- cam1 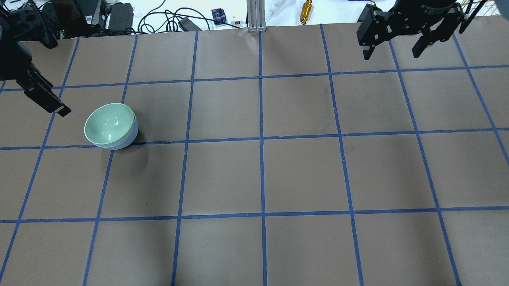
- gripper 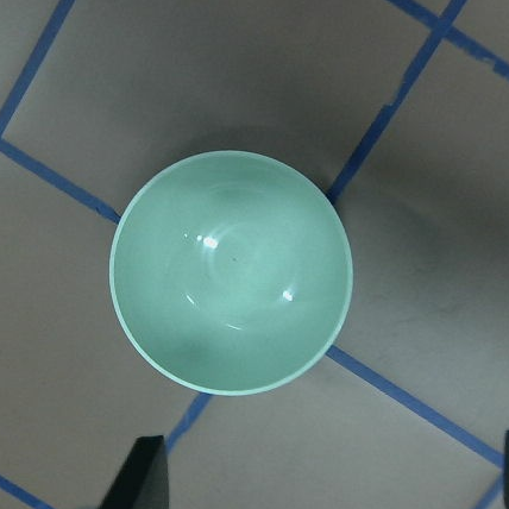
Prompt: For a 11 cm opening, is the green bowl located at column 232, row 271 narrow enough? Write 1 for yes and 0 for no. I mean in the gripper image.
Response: 0

